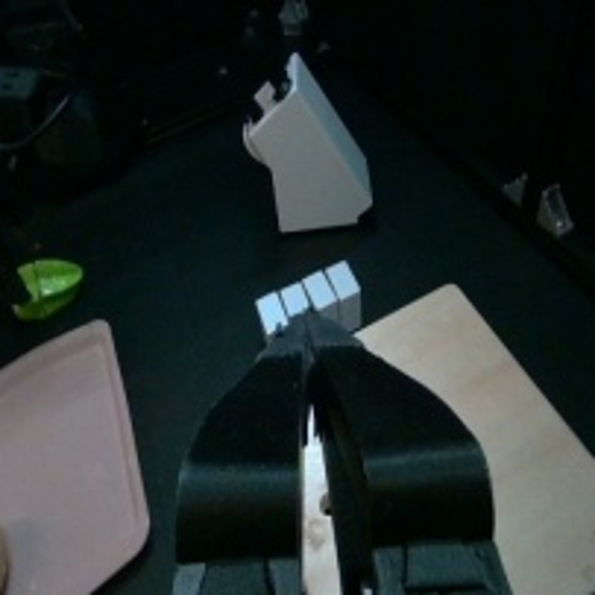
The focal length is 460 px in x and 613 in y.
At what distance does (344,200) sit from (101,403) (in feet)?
1.004

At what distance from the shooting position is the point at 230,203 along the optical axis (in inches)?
24.13

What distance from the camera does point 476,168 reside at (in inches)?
22.36

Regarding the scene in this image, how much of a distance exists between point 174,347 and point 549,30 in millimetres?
443

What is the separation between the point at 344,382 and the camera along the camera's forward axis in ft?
0.329

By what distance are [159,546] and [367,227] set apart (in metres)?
0.340

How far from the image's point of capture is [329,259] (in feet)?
1.701

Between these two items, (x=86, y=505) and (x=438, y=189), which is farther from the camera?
(x=438, y=189)

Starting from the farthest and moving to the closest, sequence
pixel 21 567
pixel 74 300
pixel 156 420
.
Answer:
pixel 74 300 → pixel 156 420 → pixel 21 567

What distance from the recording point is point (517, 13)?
0.476 m

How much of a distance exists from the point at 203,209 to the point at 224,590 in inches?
22.38

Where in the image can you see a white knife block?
[318, 148]

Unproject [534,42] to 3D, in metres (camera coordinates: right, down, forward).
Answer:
(0.243, -0.196, 0.468)

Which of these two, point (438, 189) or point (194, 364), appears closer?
point (194, 364)

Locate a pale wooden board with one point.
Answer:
(511, 449)

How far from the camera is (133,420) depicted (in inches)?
16.56

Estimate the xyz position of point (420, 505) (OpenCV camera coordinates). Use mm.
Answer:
(19, 24, 72)

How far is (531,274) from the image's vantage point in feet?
1.538

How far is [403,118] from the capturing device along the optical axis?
0.684m
